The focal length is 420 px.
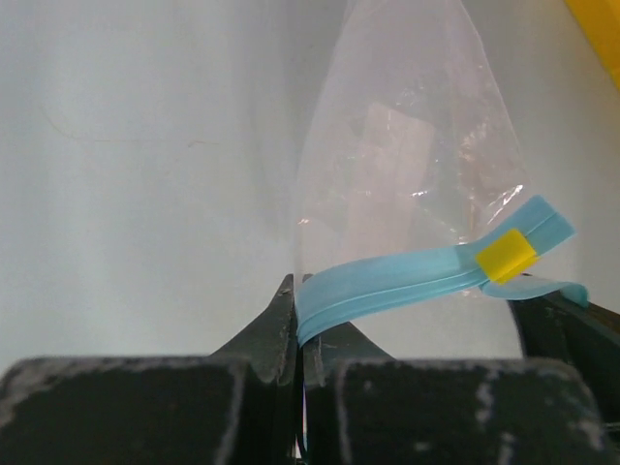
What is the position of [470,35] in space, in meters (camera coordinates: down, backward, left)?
(-0.212, -0.447, -0.172)

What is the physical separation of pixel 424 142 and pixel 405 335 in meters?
0.205

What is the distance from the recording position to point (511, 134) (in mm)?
455

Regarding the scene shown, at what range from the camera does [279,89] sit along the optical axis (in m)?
0.414

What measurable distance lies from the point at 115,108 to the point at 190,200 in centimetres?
10.9

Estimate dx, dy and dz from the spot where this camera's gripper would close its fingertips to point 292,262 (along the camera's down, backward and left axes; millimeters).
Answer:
(10, -270, 15)

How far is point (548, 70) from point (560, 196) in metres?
0.141

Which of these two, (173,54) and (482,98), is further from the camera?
(482,98)

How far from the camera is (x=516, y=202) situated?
0.454 meters

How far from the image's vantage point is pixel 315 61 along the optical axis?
42.0 cm

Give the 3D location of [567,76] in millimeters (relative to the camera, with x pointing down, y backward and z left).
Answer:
(-176, -466, -289)

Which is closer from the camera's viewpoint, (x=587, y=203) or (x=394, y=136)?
(x=394, y=136)

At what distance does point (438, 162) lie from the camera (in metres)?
0.442

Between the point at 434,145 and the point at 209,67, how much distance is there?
242mm

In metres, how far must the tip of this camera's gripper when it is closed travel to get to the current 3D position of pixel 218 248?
0.272

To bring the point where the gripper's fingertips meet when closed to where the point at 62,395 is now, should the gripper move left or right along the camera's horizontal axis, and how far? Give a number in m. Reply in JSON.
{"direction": "left", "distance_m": 0.017}

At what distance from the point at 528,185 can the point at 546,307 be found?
28.4 cm

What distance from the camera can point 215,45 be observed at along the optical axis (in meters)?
0.404

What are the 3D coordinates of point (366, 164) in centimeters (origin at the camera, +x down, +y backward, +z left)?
(-7.1, -43.4, -5.9)

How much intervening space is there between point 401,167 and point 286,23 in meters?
0.186

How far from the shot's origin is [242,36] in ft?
1.338

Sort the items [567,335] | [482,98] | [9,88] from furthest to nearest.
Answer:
[482,98] > [9,88] > [567,335]

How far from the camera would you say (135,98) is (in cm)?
39.2

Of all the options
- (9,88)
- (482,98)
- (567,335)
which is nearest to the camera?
(567,335)

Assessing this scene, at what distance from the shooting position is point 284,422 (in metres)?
0.051

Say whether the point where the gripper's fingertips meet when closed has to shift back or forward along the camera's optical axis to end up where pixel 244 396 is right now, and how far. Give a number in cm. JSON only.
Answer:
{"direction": "back", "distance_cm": 11.1}
